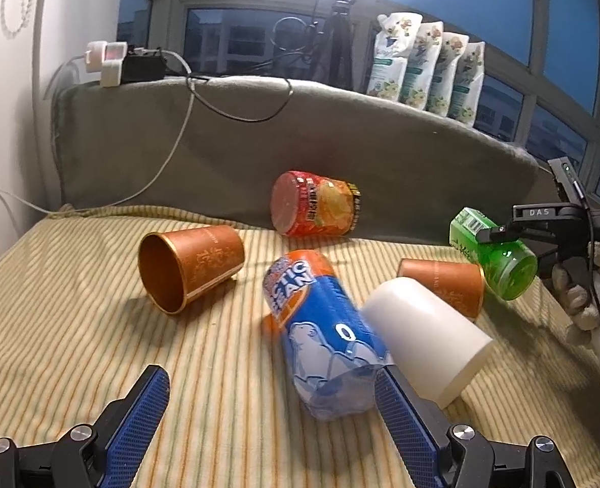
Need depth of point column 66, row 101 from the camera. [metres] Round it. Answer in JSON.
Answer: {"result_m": 0.34}
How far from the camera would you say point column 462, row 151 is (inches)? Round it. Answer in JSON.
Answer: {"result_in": 18}
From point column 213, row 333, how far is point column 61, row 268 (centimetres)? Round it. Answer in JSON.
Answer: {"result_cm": 21}
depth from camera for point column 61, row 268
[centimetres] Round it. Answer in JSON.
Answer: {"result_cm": 28}
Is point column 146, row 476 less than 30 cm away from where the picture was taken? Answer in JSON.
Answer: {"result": true}
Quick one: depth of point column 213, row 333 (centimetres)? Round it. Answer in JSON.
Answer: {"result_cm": 24}
